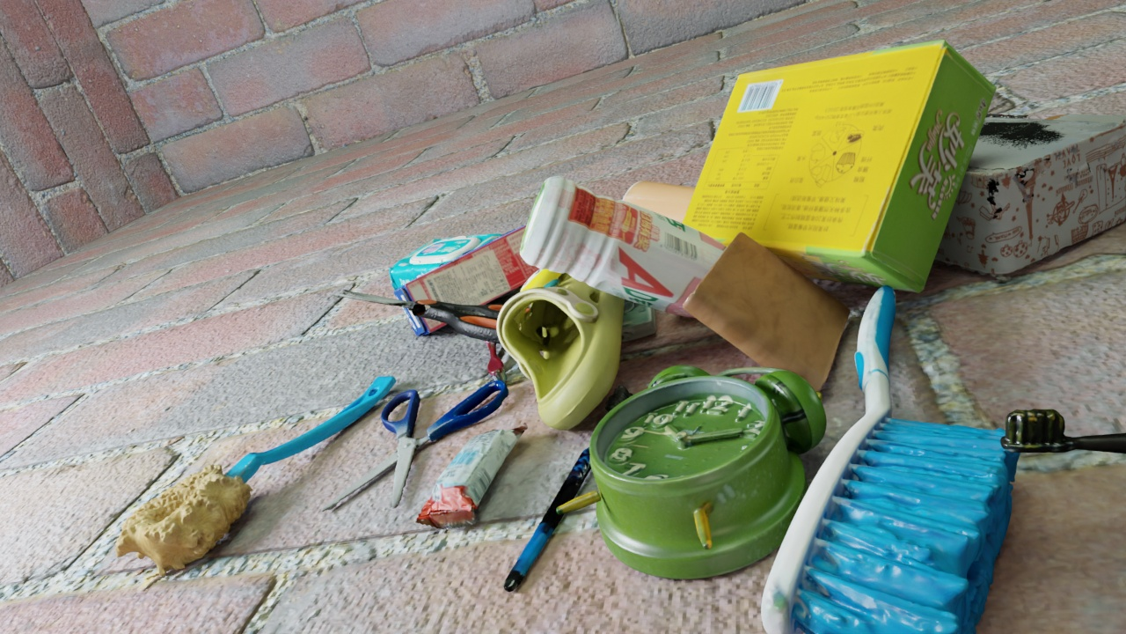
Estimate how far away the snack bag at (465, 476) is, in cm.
53.7
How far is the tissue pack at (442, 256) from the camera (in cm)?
94.1
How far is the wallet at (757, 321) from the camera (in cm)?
54.8
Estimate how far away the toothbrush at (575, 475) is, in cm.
50.5
